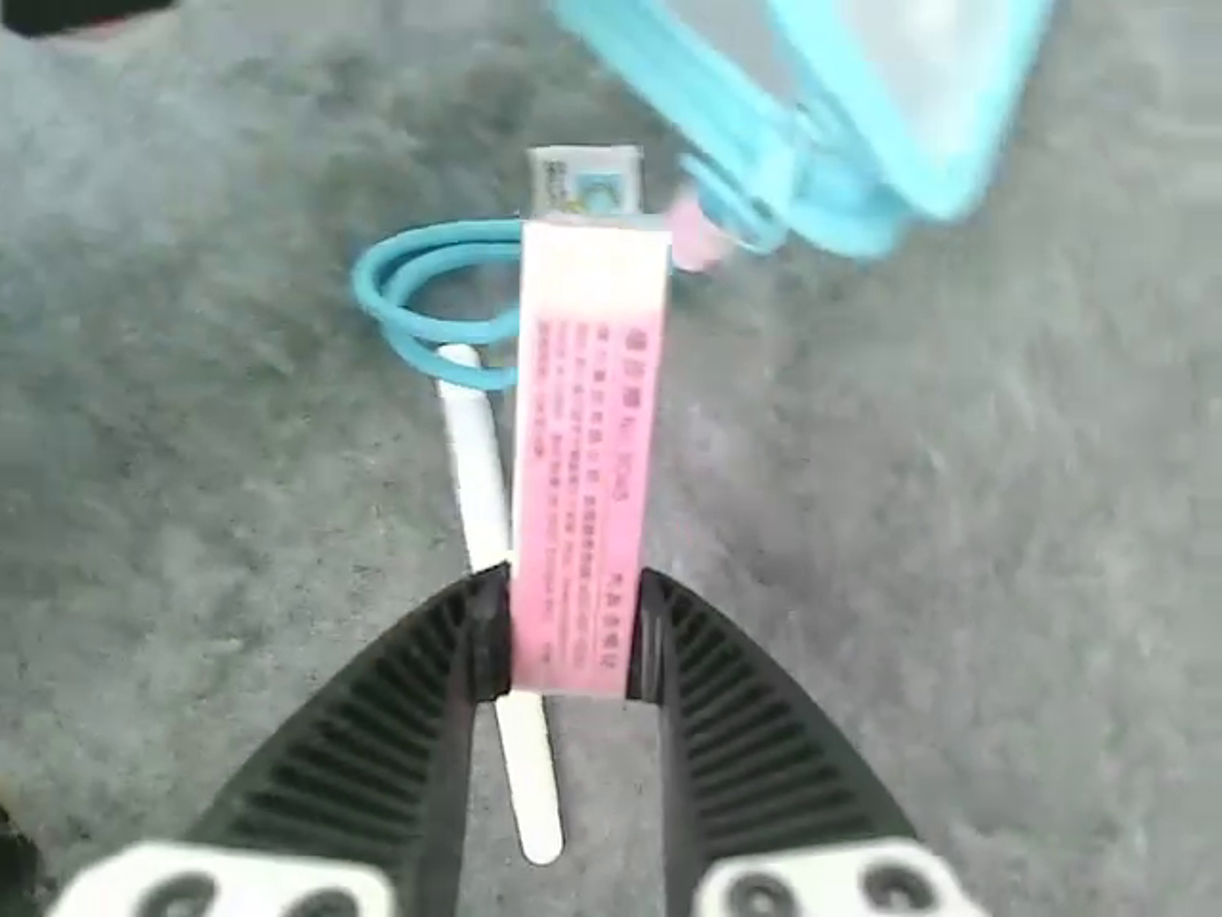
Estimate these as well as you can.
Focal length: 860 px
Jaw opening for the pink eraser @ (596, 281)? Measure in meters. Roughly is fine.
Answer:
About 0.02 m.
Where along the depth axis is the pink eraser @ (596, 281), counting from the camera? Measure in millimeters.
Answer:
About 107 mm.
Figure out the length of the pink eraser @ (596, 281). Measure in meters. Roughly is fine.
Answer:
About 0.07 m.
